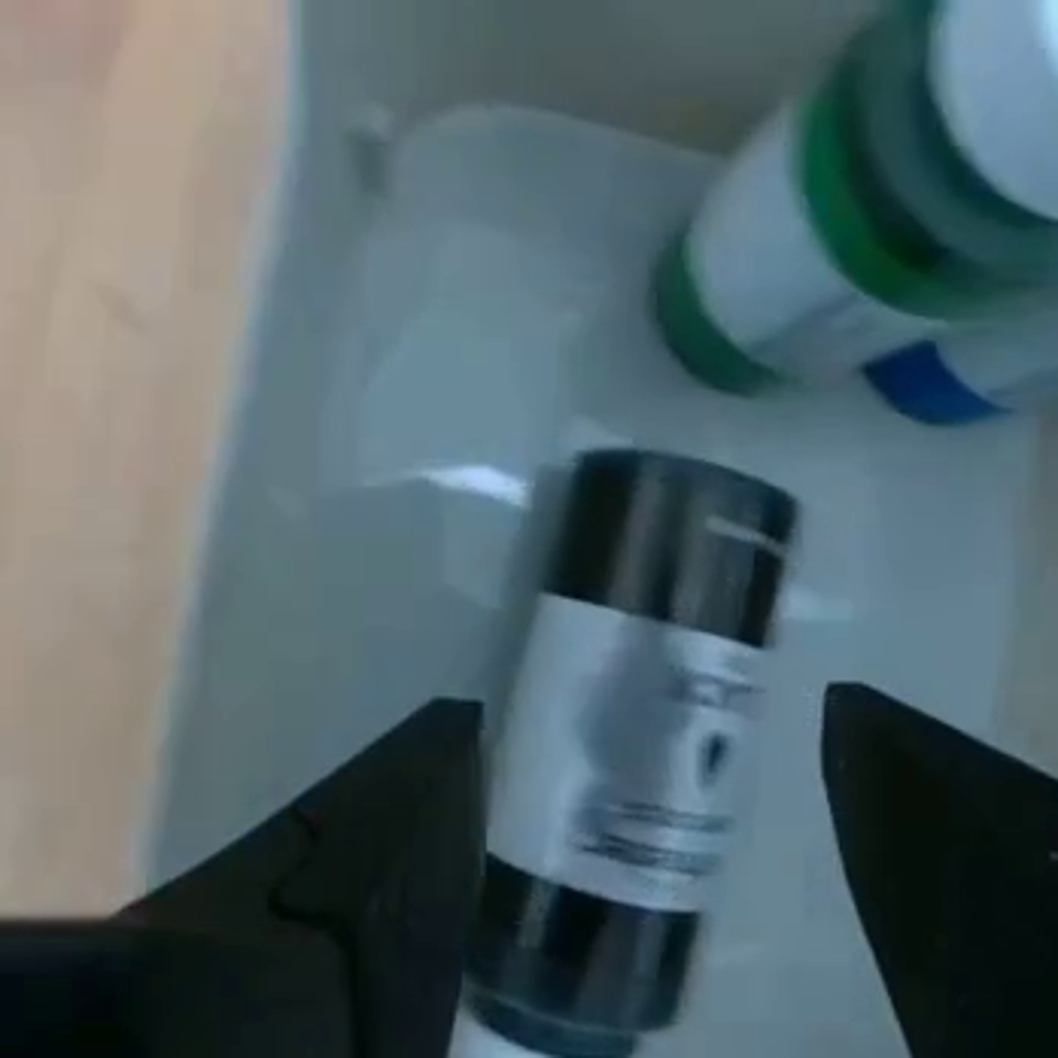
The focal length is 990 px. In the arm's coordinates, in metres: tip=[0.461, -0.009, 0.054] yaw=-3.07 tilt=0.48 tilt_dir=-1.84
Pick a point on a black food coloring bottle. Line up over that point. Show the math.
Black food coloring bottle: at (649, 746)
Where the gripper would land: (631, 711)
Offset right in the image ≈ 0.003 m
Offset up in the image ≈ -0.004 m
Image right, in the arm's axes = (cos(yaw), sin(yaw)) = (cos(-3.07), sin(-3.07)) = (-0.997, -0.072)
Image up, in the arm's axes = (-sin(yaw), cos(yaw)) = (0.072, -0.997)
Move = offset right × image right + offset up × image up = 0.003 × (-0.997, -0.072) + (-0.004) × (0.072, -0.997) = (-0.003, 0.004) m
New position = tip + move = (0.461, -0.009) + (-0.003, 0.004) = (0.458, -0.005) m
Distance to move = √((-0.003)² + 0.004²) = 0.005 m
Lined up already (within 0.02 m)? 0.005 < 0.02, so yes
